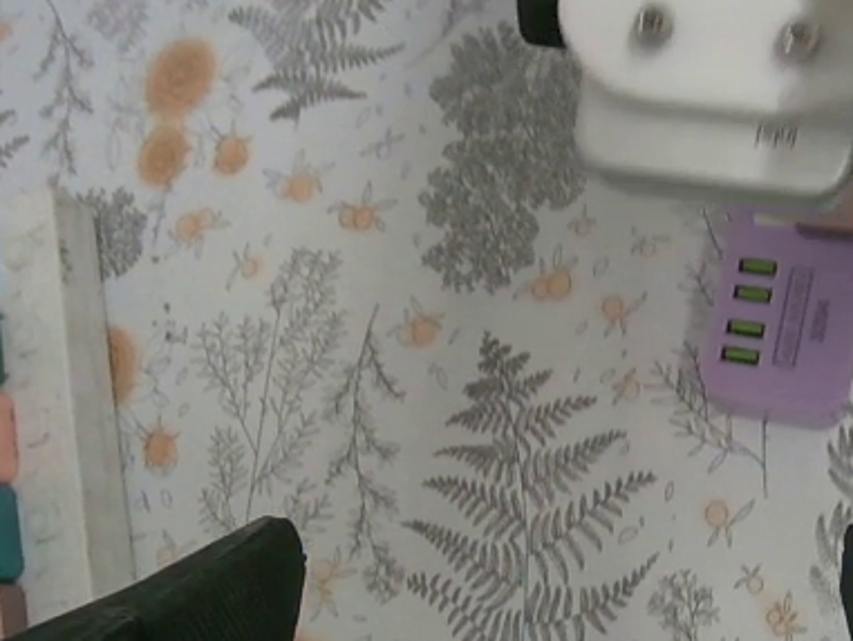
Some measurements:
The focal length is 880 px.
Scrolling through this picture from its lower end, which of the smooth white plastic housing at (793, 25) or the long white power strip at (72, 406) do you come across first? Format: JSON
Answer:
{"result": "the long white power strip"}
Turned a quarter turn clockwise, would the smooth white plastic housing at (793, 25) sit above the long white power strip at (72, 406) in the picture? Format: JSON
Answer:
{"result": "no"}
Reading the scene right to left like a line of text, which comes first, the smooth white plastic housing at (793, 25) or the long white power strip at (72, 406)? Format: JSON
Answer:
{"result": "the smooth white plastic housing"}
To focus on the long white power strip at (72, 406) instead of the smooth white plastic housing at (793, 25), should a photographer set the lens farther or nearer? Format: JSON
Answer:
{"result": "farther"}
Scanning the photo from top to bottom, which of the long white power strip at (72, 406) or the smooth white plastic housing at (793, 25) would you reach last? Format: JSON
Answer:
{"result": "the long white power strip"}
